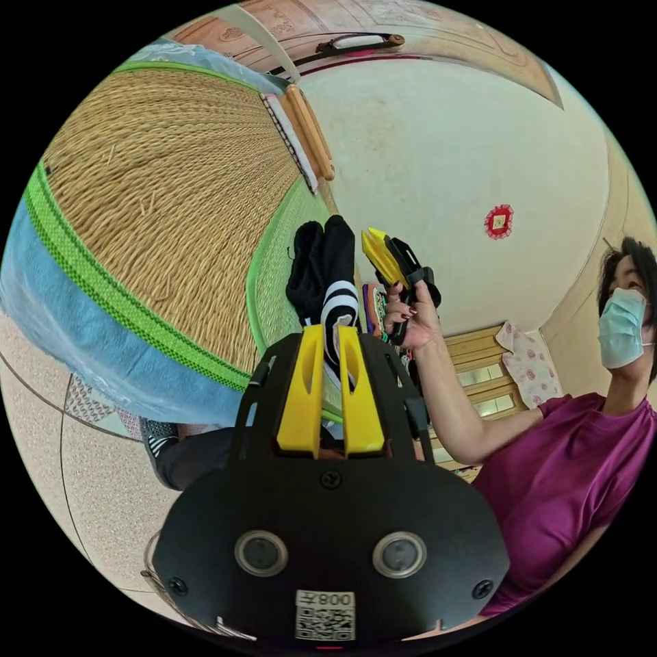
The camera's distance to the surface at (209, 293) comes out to 5.3 inches.
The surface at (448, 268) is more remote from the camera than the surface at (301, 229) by 41.8 inches.
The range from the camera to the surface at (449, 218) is 39.4 inches.
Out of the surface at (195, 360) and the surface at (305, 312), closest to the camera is the surface at (195, 360).
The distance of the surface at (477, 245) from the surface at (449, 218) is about 15.0 inches.
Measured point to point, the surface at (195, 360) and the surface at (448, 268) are 70.0 inches apart.
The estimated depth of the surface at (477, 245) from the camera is 44.9 inches.
